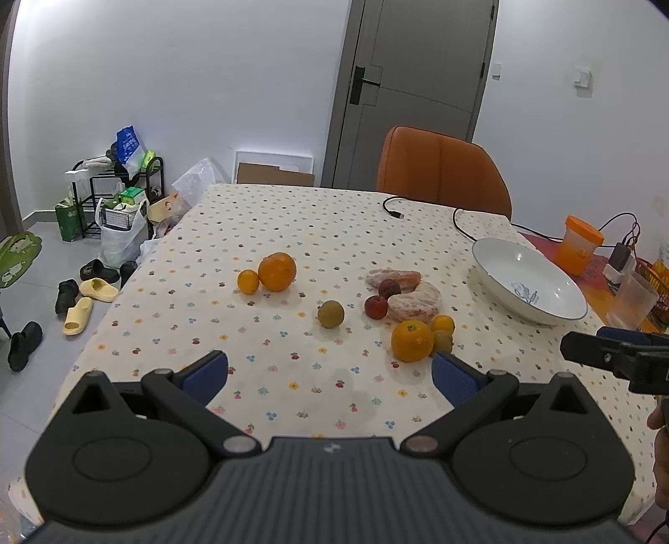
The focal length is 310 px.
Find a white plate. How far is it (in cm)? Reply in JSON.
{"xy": [521, 278], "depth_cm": 44.3}
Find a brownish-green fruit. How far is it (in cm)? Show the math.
Position in the image: (330, 314)
Endpoints: (330, 300), (330, 328)
Size in pixels = 328 − 300 = 28 px
True size ≈ 2.7 cm
Depth = focal length × true size / size in pixels = 310 × 2.7 / 28 = 29.9 cm
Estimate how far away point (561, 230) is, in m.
1.02
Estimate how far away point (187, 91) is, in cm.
140.8
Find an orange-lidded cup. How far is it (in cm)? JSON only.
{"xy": [581, 239], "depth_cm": 49.2}
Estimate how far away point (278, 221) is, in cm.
47.8
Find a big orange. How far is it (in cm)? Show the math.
Position in the image: (277, 270)
Endpoints: (260, 281), (294, 263)
Size in pixels = √((294 − 260)² + (281 − 263)²) = 38 px
True size ≈ 4.1 cm
Depth = focal length × true size / size in pixels = 310 × 4.1 / 38 = 33.4 cm
